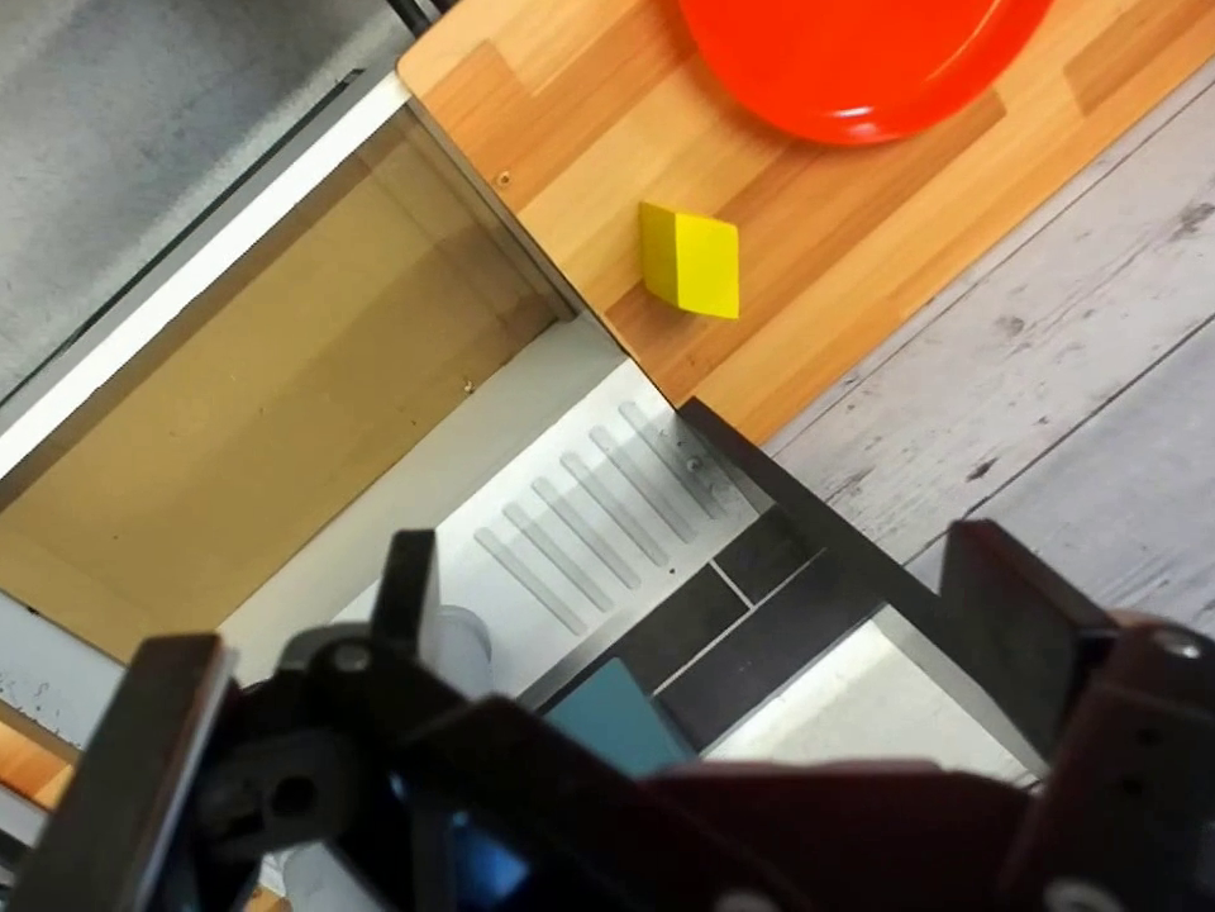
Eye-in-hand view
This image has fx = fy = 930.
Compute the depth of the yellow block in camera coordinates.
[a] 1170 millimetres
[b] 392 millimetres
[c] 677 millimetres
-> b
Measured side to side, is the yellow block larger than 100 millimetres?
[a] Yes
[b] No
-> b
